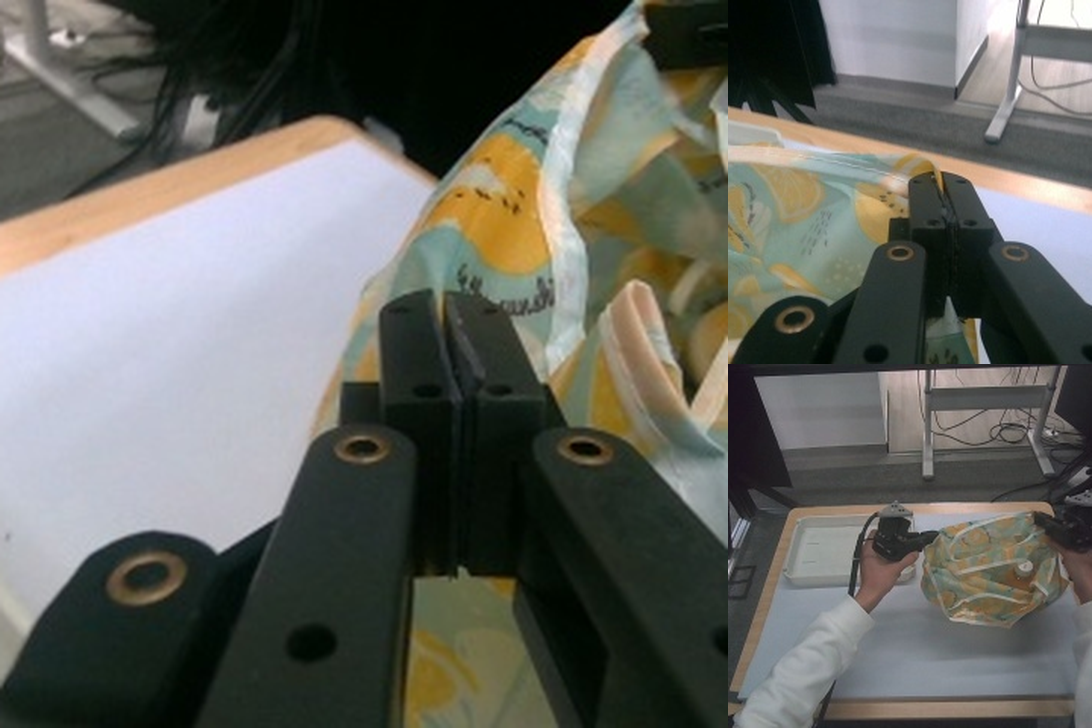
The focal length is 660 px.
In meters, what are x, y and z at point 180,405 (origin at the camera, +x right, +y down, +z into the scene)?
(-0.087, 0.019, 0.318)

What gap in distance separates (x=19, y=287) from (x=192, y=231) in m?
0.101

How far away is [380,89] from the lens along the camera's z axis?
142.8 centimetres

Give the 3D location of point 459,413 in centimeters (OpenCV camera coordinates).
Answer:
(1.3, 0.7, 8.8)

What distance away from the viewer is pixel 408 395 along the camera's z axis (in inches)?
3.44

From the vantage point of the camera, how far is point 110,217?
1.370 feet

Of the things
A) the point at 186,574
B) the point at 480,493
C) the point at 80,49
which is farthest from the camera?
the point at 80,49

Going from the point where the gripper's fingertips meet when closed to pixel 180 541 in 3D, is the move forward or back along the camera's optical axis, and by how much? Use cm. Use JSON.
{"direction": "back", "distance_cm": 4.2}

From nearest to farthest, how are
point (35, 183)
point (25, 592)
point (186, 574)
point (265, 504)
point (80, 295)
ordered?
point (186, 574) < point (25, 592) < point (265, 504) < point (80, 295) < point (35, 183)

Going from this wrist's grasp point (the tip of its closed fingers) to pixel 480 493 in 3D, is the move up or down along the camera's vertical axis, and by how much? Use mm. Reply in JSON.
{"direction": "down", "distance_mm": 22}

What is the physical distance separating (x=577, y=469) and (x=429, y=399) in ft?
0.072

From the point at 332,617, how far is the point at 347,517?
13 millimetres

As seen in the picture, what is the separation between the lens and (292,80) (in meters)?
1.414

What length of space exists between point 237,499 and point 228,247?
0.559 feet

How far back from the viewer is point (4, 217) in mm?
1304

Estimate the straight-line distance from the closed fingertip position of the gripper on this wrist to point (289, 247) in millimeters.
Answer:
316

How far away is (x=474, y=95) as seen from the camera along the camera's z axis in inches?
51.76

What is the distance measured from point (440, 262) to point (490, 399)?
5.8cm

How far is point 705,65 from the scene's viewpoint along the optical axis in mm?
244

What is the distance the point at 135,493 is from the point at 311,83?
131.8cm

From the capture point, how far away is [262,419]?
0.322 metres

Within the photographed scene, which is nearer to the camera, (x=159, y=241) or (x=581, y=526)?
(x=581, y=526)

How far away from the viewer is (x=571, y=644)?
0.071 meters

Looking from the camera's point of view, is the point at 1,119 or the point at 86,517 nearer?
the point at 86,517

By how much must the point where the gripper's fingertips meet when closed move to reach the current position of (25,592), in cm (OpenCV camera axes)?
(-13.4, 8.9, 13.9)

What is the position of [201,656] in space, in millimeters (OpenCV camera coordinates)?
(-14, 25, 57)

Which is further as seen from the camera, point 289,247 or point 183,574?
point 289,247
